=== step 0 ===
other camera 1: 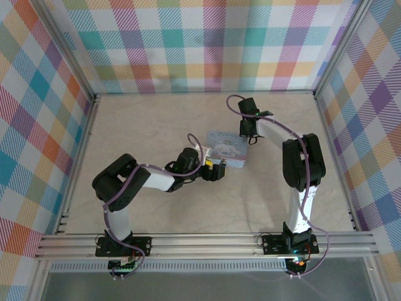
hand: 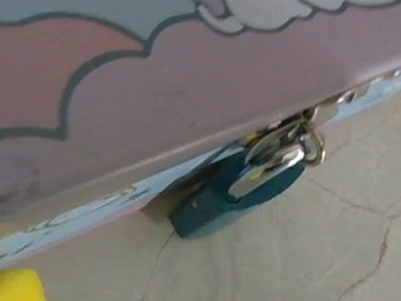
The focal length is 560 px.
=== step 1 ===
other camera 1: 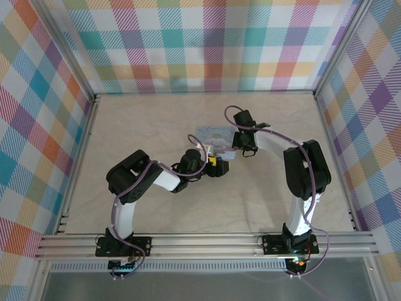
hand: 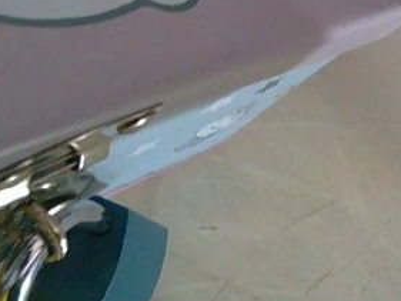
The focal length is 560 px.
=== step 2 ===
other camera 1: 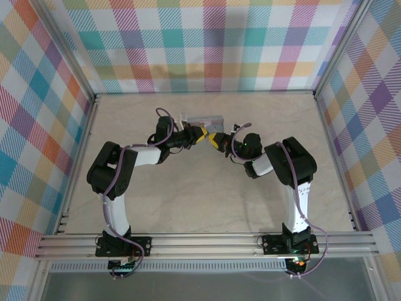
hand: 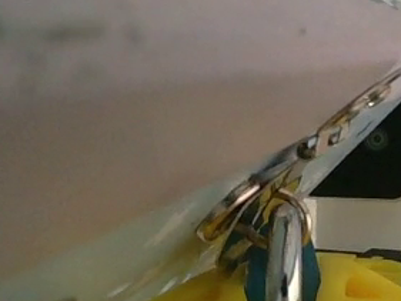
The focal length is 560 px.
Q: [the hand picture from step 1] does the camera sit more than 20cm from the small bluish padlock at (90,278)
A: no
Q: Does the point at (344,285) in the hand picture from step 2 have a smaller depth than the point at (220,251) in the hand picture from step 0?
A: yes
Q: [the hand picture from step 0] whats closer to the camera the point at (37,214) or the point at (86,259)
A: the point at (37,214)
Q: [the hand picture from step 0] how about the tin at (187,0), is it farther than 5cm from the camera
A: yes
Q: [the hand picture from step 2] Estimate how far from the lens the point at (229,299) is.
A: 8.2cm
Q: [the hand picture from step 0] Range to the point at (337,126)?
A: 16.9cm
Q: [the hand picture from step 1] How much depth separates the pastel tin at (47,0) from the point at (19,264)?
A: 2.5cm
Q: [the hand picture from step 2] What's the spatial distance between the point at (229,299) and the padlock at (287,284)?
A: 0.9cm
